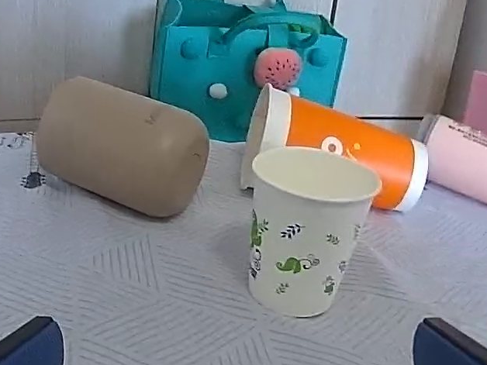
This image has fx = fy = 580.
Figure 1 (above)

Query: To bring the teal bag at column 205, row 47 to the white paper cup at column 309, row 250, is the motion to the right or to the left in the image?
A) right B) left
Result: A)
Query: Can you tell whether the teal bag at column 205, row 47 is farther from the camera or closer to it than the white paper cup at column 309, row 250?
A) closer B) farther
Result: B)
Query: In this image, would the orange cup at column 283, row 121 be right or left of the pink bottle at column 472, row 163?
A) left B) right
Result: A)
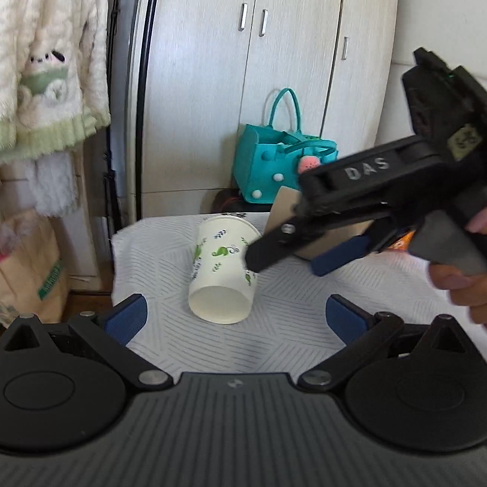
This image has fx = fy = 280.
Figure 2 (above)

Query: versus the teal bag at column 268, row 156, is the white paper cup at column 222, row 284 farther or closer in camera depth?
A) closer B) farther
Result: A)
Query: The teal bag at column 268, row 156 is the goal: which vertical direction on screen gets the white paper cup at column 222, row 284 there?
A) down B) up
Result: B)
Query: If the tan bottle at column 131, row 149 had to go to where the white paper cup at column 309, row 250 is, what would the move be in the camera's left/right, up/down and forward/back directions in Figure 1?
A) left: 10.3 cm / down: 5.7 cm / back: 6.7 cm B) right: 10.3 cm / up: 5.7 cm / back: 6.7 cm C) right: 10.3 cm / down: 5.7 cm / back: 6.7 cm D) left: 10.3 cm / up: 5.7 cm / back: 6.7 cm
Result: C)
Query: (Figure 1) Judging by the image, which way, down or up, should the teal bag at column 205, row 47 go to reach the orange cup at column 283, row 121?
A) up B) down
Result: B)
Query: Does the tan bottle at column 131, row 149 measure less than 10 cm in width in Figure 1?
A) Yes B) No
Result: A)
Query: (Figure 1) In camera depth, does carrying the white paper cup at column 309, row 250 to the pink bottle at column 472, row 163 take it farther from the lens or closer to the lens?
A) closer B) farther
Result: B)
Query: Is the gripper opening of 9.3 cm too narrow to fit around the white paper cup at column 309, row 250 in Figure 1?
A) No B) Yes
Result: A)
